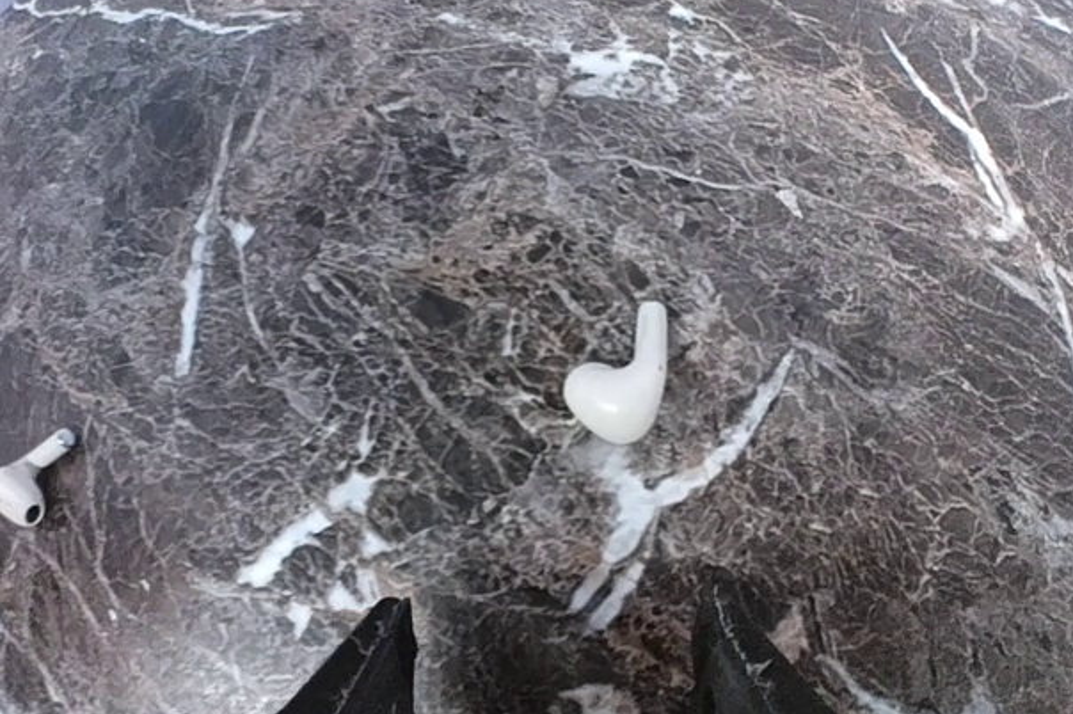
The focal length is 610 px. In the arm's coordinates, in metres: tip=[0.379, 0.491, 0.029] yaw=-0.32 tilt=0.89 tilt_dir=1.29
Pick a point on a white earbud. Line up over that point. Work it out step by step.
White earbud: at (613, 402)
Going straight down, the gripper lands at: (557, 623)
Error right in the picture ≈ 0.012 m
Error up in the picture ≈ 0.041 m
Picture right, in the arm's axes = (cos(yaw), sin(yaw)) = (cos(-0.32), sin(-0.32)) = (0.949, -0.315)
Picture up, in the arm's axes = (-sin(yaw), cos(yaw)) = (0.315, 0.949)
Move = error right × picture right + error up × picture up = 0.012 × (0.949, -0.315) + 0.041 × (0.315, 0.949) = (0.024, 0.035) m
Goal = tip + move = (0.379, 0.491) + (0.024, 0.035) = (0.403, 0.526) m
Length of the move = √(0.024² + 0.035²) = 0.042 m
Already lined up (within 0.02 m)? 0.042 ≥ 0.02, so no
